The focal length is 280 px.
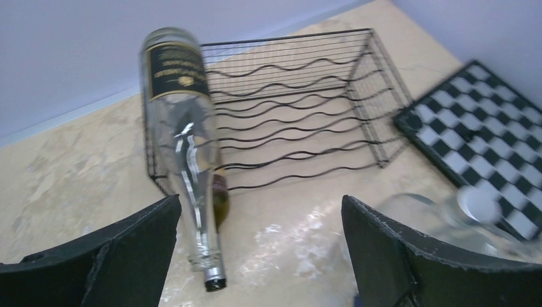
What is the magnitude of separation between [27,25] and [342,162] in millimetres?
521

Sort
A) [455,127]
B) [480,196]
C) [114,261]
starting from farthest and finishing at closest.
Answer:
[455,127]
[480,196]
[114,261]

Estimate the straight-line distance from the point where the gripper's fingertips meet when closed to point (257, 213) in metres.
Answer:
0.311

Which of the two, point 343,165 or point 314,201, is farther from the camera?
point 343,165

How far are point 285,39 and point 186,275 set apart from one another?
52.7cm

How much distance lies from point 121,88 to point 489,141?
0.733m

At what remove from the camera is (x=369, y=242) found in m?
0.107

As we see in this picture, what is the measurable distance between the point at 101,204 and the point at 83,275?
425mm

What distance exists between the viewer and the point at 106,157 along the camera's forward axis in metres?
0.466

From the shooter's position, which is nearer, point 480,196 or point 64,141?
point 480,196

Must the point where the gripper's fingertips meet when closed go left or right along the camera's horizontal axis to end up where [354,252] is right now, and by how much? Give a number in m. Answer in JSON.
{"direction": "right", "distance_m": 0.044}

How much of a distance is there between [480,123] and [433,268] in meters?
0.635

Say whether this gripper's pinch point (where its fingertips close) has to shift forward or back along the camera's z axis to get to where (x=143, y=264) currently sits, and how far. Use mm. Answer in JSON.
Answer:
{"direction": "back", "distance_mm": 43}

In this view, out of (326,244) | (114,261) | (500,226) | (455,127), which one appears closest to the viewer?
(114,261)

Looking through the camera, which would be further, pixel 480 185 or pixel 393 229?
pixel 480 185

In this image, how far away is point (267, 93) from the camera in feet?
1.837

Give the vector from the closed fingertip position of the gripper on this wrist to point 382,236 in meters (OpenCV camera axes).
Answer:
(0.045, 0.003, -0.054)

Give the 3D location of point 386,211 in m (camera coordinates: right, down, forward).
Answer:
(0.132, 0.066, 0.326)

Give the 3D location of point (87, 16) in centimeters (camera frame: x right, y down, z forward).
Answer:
(-28.3, -20.9, 40.8)

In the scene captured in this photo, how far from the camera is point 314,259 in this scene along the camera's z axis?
0.428 metres

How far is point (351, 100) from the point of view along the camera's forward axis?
1.893 feet

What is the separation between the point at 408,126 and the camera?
53.7 cm

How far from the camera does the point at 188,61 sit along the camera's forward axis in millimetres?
340

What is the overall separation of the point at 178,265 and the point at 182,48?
304 millimetres

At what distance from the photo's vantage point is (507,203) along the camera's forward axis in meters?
0.484

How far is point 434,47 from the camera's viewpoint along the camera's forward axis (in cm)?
68.2

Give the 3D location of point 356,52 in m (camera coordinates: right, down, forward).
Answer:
(0.191, -0.245, 0.646)
